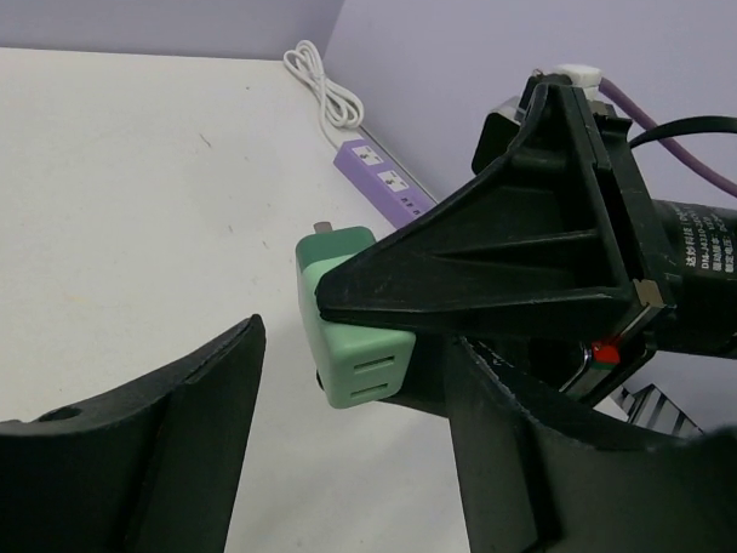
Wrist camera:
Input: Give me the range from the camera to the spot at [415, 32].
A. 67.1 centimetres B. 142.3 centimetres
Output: A. 67.1 centimetres
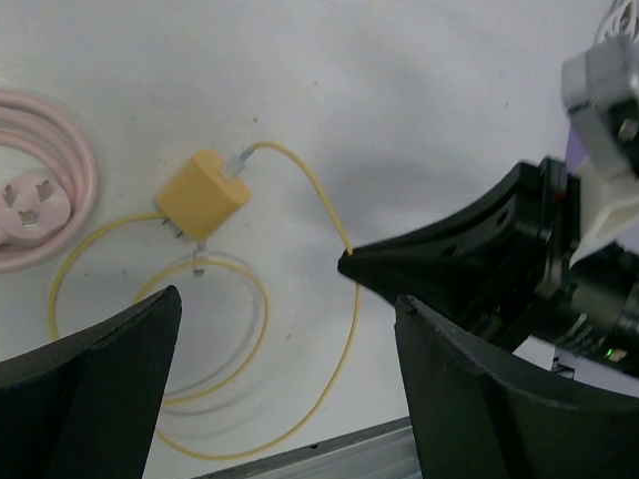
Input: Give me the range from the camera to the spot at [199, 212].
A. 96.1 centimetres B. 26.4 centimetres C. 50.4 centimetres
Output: B. 26.4 centimetres
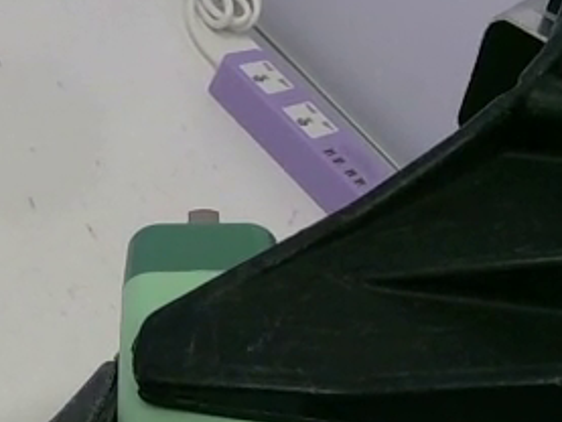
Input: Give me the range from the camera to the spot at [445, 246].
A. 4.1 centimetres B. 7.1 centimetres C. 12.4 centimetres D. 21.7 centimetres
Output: C. 12.4 centimetres
